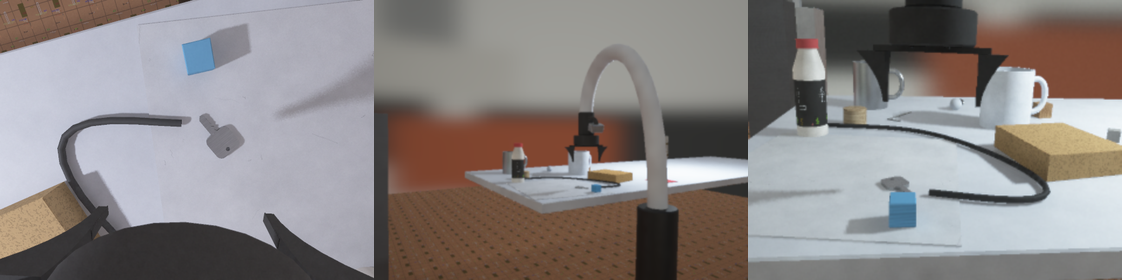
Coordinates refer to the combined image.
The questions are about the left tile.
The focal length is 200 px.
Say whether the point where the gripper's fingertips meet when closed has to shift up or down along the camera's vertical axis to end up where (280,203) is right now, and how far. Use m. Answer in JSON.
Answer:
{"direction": "down", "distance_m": 0.022}

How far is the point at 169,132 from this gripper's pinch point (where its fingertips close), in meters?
0.089

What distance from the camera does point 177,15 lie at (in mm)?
164

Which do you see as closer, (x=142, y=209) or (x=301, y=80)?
(x=301, y=80)

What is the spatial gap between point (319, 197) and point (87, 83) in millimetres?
249

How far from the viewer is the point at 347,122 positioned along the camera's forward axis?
0.595 feet

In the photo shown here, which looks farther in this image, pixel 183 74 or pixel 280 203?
pixel 280 203

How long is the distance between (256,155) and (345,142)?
8.2cm

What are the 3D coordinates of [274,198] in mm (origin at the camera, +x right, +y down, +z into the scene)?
(89, 59, 203)

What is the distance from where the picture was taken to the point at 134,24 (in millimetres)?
166

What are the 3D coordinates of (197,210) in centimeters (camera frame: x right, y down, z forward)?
(1.1, 7.4, 20.9)

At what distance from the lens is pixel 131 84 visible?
0.179 metres

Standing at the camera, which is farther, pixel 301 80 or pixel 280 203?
pixel 280 203

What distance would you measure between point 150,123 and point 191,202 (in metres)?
0.092

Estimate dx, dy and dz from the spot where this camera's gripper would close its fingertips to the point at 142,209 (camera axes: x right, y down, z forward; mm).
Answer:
(-47, 31, 97)

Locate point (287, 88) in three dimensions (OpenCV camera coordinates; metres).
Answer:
(0.088, -0.045, 0.175)

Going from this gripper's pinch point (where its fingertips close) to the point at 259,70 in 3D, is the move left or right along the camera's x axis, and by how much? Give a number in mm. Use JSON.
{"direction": "right", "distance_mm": 63}

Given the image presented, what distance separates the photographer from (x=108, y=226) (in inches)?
8.29

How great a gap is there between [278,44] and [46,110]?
0.706 feet

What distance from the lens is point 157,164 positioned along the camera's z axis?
197 mm

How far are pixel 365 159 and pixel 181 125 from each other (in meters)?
0.179

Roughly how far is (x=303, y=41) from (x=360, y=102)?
0.077 meters

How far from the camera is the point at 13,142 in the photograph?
0.196 metres

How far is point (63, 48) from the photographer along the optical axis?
172mm

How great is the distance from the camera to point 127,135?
191mm
